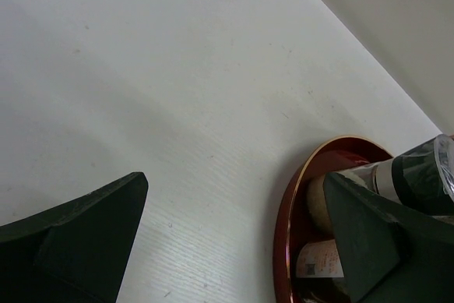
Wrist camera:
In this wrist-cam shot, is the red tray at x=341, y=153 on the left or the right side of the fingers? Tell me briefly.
Right, judging by the image.
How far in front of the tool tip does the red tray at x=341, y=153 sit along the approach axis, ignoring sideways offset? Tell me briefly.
Close to 14.6 cm.
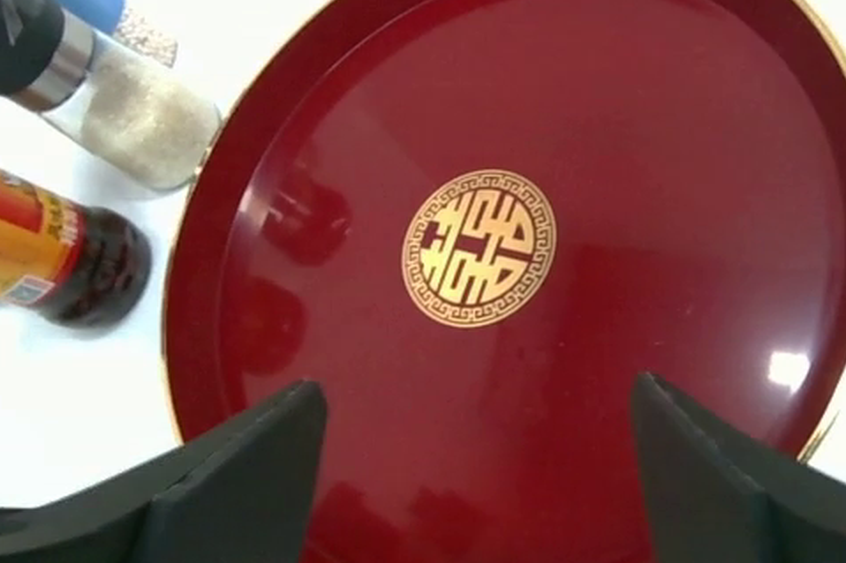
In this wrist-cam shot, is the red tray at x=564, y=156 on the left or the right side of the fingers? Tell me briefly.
Right, judging by the image.
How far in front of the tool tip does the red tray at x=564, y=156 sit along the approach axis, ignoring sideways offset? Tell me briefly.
Close to 15.0 cm.
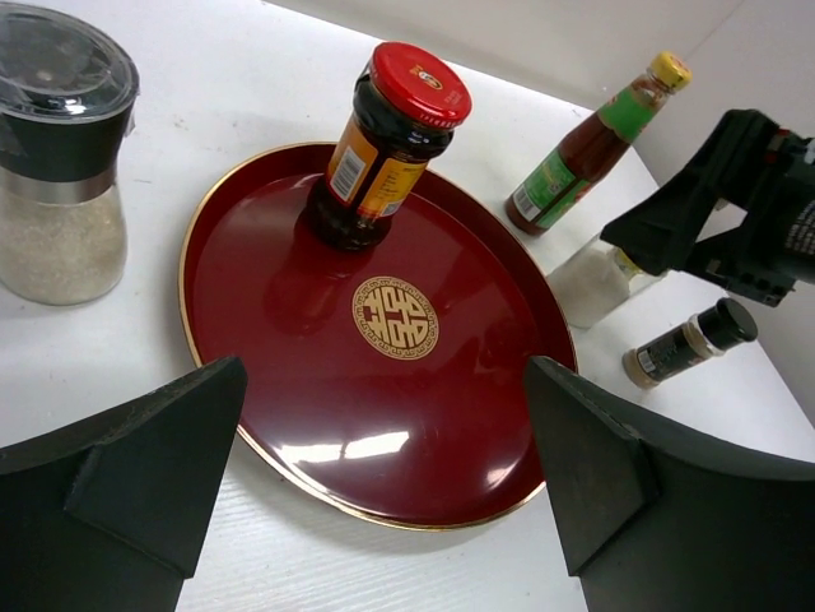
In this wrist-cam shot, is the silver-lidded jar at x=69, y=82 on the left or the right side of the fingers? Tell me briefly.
Left, judging by the image.
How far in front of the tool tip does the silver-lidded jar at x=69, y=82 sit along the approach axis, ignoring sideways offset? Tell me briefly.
Close to 9.6 cm.
